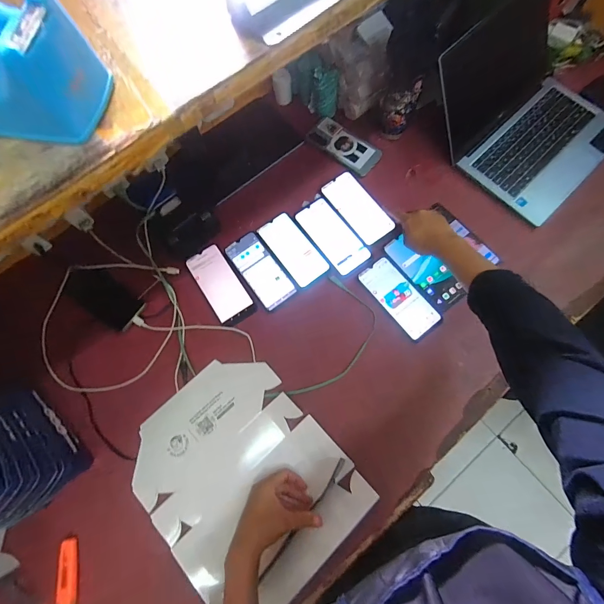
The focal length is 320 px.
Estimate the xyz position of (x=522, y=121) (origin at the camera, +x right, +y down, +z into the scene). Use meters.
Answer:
(0.475, -0.389, 0.686)

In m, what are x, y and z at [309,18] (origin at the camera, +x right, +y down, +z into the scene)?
(0.005, -0.194, 0.218)

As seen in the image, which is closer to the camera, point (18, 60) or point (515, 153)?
point (18, 60)

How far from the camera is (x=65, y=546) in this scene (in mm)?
503

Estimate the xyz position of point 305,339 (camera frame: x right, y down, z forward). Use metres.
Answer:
(0.006, 0.069, 0.584)

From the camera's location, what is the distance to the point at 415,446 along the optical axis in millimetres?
528

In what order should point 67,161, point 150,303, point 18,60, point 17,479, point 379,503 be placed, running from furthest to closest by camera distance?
point 150,303 → point 379,503 → point 17,479 → point 67,161 → point 18,60

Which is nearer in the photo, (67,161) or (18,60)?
(18,60)

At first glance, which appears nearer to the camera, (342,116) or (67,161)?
(67,161)

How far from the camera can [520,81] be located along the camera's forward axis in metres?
0.690

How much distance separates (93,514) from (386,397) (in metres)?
0.689

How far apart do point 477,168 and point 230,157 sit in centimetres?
54.2

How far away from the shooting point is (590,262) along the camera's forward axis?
0.615m

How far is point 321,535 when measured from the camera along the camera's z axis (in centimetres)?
48.4

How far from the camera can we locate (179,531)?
504 millimetres

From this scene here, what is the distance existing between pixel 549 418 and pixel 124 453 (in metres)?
0.611

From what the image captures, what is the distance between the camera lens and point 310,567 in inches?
18.36

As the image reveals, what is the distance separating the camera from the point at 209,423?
0.547m

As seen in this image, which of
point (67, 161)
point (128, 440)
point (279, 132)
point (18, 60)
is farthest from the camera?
point (279, 132)

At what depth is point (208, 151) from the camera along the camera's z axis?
0.702 metres

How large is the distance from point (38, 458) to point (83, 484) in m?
0.322

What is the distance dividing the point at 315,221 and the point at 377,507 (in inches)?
20.15

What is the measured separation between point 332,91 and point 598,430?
70.6cm
